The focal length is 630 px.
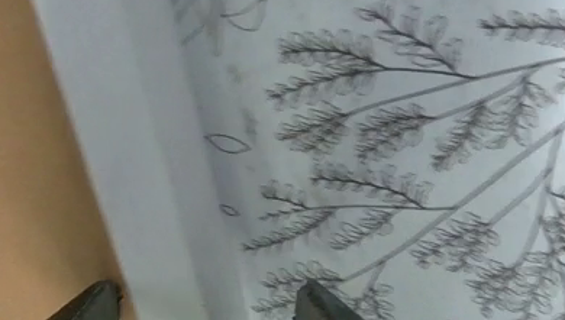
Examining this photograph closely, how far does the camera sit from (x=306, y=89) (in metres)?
0.140

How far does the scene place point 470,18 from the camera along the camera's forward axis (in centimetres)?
13.1

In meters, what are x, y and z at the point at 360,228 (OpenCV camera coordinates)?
(0.018, 0.016, 0.151)

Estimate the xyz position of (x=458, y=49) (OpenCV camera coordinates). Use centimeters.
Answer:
(3.5, -2.2, 13.3)

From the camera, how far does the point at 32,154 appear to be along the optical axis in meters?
0.147

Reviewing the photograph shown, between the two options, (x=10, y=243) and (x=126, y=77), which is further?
(x=10, y=243)

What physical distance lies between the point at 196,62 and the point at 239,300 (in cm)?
6.1

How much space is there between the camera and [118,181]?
139 millimetres

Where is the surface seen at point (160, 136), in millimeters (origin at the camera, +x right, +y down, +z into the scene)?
(-27, -5, 136)

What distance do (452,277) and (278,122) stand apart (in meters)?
0.056

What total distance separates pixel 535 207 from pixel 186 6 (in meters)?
0.088

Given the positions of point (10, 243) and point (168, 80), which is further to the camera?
point (10, 243)

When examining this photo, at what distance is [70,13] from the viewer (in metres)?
0.128

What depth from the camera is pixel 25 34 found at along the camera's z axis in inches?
5.36

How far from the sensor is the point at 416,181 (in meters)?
0.145

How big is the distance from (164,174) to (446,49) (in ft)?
0.211

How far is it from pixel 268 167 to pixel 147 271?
0.127 ft

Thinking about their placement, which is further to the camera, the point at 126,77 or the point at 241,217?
the point at 241,217

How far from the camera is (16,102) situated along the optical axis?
143mm

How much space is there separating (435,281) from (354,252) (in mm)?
21

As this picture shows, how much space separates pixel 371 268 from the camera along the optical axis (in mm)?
155
